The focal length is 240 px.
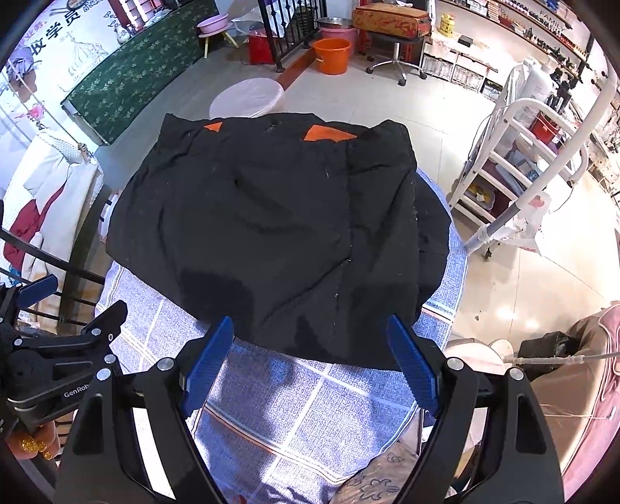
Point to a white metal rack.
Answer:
(523, 155)

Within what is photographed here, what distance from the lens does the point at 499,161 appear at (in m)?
0.551

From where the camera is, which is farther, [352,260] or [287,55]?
[287,55]

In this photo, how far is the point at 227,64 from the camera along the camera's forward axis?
161.6cm

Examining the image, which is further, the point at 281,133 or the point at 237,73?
the point at 237,73

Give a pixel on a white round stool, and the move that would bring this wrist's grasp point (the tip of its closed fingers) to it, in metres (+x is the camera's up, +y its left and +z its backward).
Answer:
[248, 97], offset (0.694, 0.240, -0.682)

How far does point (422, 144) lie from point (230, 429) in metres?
1.484

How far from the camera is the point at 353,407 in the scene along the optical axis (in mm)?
303

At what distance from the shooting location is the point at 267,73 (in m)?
1.413

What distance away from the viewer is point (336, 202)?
0.810 feet

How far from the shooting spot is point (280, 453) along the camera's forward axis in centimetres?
29.0

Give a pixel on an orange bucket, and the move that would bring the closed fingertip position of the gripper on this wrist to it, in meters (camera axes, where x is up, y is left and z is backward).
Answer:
[331, 54], offset (1.538, -0.192, -1.173)

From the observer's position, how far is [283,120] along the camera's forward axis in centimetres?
34.2

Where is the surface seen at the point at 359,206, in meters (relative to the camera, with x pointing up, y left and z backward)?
(0.052, -0.056, -0.243)

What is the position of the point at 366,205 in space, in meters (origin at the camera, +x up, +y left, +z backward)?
(0.052, -0.064, -0.241)

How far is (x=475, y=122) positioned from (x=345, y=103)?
95.7 cm

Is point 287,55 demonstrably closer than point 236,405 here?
No

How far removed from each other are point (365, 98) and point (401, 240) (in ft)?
5.128

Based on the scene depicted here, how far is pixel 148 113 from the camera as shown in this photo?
5.067 feet

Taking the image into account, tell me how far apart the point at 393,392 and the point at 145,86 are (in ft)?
9.022
